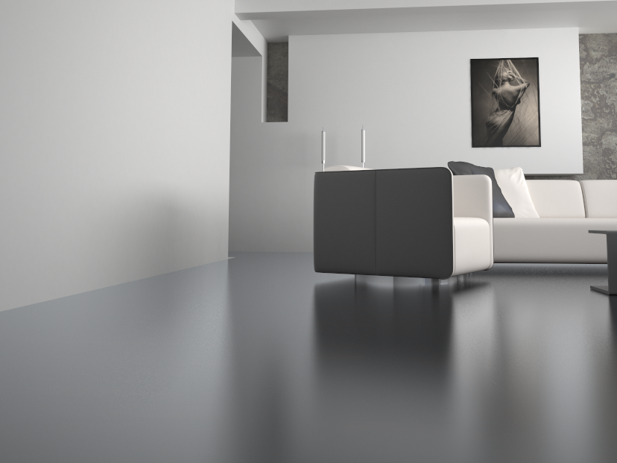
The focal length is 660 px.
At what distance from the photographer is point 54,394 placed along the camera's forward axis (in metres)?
1.45

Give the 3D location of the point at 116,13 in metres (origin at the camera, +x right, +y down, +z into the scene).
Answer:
(-1.09, -1.23, 3.63)

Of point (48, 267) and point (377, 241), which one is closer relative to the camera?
point (48, 267)

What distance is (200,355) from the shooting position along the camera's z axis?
1845mm

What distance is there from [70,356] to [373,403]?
2.95 feet

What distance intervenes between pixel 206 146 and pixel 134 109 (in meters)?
1.48

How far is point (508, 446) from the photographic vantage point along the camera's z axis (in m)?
1.12

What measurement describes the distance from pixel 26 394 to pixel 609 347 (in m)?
1.56

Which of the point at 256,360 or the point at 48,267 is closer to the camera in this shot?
the point at 256,360

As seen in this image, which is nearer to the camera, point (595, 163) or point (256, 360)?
point (256, 360)

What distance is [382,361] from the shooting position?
5.79 feet

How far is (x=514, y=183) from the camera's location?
5.31m

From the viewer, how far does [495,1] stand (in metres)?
5.85

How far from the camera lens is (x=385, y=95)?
732 centimetres

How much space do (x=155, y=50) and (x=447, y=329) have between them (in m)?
2.88

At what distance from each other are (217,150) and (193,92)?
0.81m

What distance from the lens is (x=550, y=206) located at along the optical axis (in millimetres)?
5303

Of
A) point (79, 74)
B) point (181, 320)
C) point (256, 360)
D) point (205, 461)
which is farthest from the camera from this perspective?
point (79, 74)

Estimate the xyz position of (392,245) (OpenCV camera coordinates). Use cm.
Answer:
(48, 8, 375)

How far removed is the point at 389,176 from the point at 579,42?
188 inches

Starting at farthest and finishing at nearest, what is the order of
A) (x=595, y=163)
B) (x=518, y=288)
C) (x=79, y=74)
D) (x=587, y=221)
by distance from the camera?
(x=595, y=163)
(x=587, y=221)
(x=518, y=288)
(x=79, y=74)

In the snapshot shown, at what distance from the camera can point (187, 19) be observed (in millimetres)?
4832

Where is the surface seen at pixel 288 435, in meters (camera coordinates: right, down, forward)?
(-0.03, 0.35, 1.17)
